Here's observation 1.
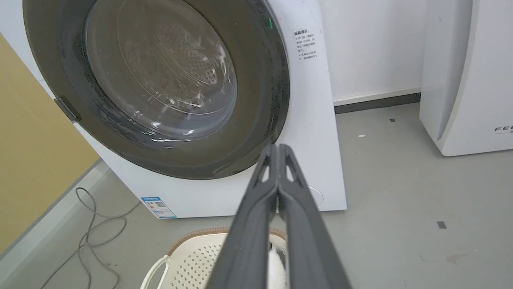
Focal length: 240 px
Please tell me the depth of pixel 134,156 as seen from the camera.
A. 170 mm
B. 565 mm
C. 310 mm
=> B. 565 mm
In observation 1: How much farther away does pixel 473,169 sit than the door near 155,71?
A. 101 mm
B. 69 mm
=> A. 101 mm
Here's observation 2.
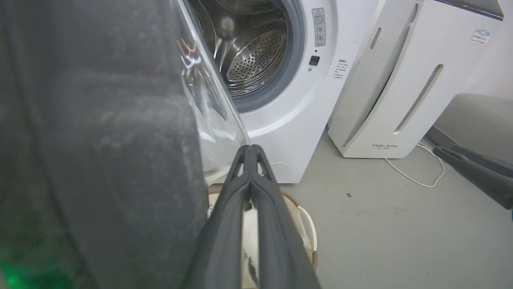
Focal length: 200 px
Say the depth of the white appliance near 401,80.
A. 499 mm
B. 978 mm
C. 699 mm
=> C. 699 mm
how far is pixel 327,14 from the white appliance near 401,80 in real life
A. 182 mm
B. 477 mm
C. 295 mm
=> B. 477 mm
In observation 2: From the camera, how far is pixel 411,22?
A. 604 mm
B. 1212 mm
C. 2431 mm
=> A. 604 mm
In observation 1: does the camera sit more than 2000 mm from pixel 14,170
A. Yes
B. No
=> B. No
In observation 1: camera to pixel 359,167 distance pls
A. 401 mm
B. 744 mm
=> B. 744 mm
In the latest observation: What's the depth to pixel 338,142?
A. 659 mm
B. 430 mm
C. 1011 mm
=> C. 1011 mm
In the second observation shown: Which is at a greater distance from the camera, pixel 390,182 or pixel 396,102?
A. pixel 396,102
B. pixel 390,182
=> B. pixel 390,182
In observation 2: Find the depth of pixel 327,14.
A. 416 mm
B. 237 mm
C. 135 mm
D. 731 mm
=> A. 416 mm
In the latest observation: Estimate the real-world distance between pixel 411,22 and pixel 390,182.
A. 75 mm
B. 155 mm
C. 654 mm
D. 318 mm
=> C. 654 mm
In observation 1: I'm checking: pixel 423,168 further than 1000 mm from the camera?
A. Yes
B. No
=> B. No
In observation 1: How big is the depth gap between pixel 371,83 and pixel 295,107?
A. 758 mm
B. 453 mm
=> B. 453 mm
